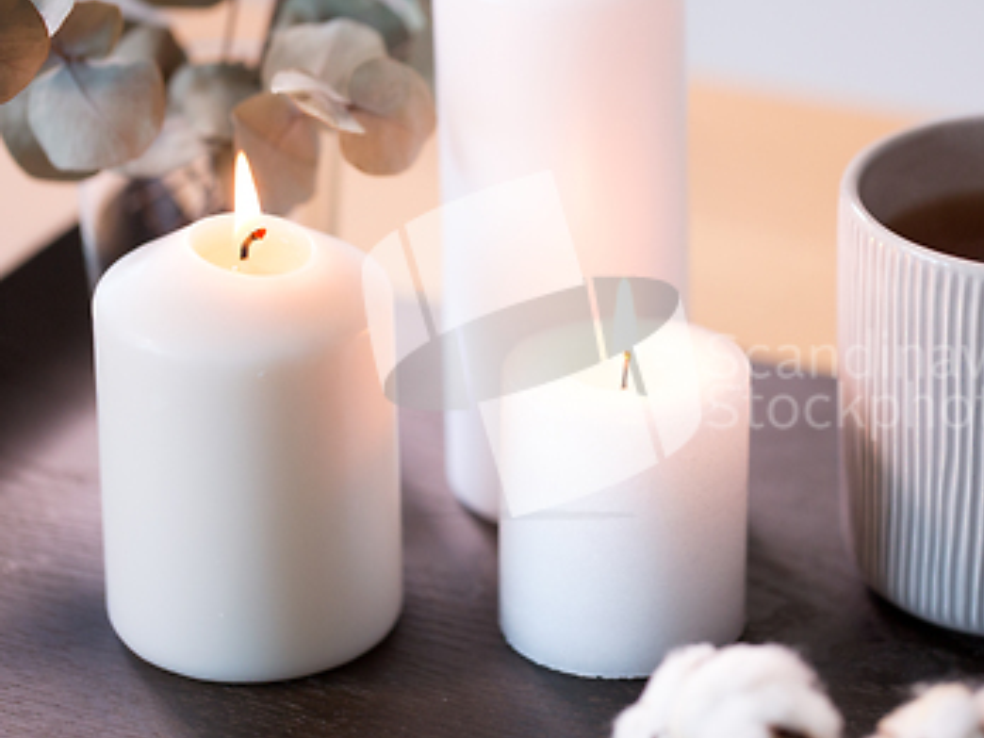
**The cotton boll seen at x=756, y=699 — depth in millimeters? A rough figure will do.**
438mm

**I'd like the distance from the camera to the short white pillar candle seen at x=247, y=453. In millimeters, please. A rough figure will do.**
513mm

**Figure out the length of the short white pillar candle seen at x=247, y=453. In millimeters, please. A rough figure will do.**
103mm

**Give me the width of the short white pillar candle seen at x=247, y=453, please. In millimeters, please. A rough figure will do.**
64mm

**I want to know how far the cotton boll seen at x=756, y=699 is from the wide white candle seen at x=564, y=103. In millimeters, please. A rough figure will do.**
171mm

